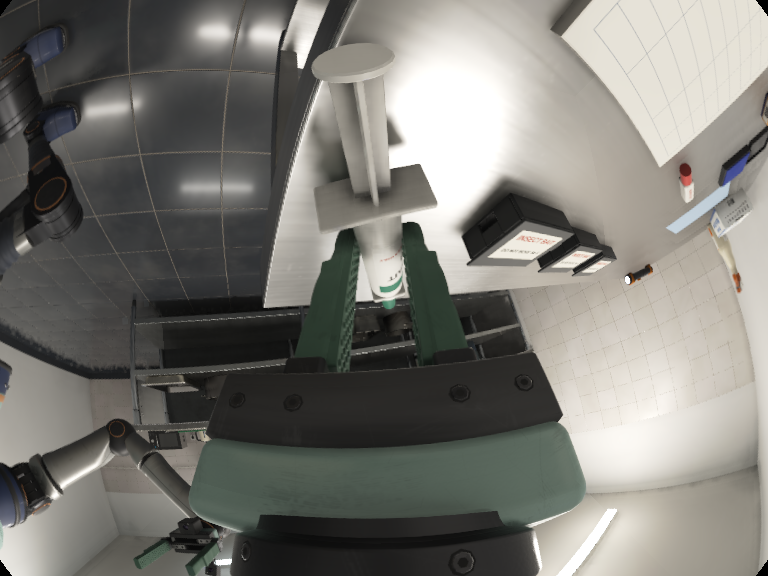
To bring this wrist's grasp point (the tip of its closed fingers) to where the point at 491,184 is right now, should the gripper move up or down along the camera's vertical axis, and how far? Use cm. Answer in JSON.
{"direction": "up", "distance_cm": 3.7}

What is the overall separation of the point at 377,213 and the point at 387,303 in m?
0.146

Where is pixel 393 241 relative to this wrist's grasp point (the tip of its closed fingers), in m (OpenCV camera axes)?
(0.007, 0.007, -0.025)

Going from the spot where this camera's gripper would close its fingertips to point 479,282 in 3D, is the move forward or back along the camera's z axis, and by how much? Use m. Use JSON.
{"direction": "forward", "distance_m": 0.199}

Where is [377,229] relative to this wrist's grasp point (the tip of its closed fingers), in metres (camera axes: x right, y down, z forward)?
(-0.001, 0.004, -0.041)

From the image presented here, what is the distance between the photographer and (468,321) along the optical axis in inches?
141.44

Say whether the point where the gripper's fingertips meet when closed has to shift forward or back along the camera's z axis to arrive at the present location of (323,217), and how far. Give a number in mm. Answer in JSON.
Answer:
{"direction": "back", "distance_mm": 49}

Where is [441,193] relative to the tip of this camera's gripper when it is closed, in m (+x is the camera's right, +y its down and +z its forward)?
(0.038, -0.028, 0.000)

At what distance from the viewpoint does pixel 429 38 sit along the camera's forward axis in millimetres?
72

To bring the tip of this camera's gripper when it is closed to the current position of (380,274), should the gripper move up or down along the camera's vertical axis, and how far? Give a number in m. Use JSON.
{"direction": "down", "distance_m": 0.022}

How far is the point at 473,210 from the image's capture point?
0.192 meters

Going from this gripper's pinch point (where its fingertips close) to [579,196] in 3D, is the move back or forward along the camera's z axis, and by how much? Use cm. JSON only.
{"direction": "forward", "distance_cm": 3.6}

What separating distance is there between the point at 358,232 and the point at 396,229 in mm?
18

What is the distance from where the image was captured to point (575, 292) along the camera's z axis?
2335 mm

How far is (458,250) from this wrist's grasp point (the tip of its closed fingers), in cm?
11.1

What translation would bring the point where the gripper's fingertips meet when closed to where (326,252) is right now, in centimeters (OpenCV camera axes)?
(-3.9, 0.5, 3.3)

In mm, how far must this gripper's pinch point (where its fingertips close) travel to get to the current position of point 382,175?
59

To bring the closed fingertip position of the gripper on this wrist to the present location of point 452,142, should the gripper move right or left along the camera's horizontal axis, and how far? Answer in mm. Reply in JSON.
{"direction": "right", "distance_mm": 37}

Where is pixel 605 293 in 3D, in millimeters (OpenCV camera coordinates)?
(2030, 50, 2048)
